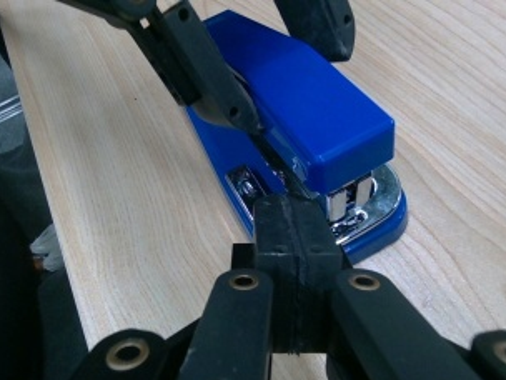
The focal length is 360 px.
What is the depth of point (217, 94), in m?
0.096
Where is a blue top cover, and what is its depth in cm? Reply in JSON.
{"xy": [330, 129], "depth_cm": 8.6}
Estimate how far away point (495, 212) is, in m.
0.130
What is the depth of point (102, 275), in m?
0.142
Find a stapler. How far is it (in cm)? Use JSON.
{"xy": [295, 134], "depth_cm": 8.8}
